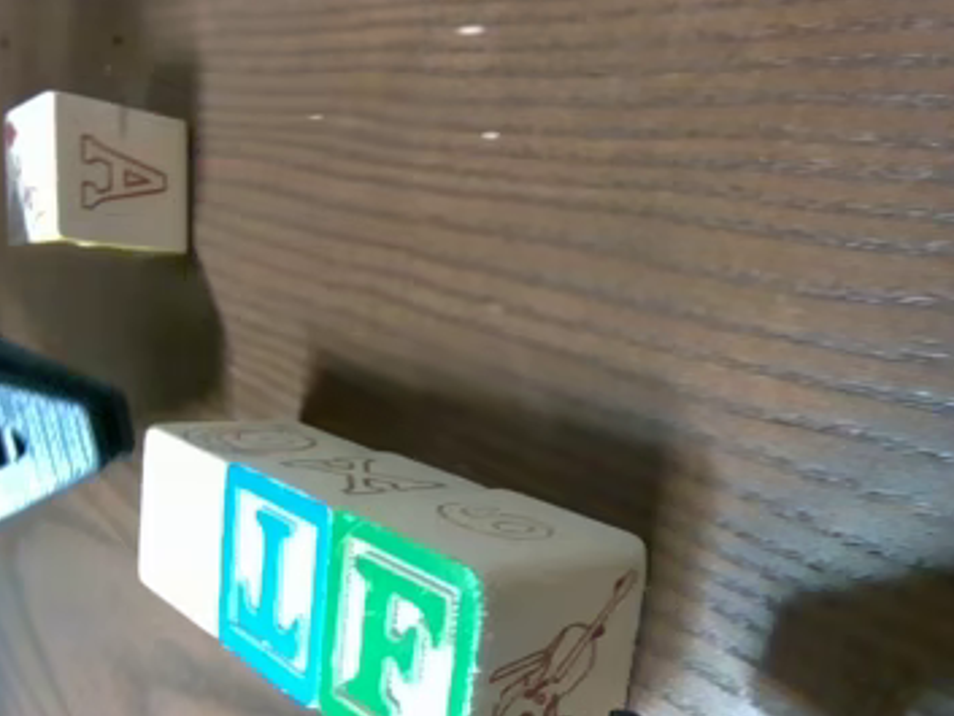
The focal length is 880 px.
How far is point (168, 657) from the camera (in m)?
0.223
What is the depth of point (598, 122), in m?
0.120
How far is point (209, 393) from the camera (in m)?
0.199
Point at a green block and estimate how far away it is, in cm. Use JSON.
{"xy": [404, 620], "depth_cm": 10.4}
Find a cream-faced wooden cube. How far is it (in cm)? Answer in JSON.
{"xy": [95, 152], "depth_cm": 18.5}
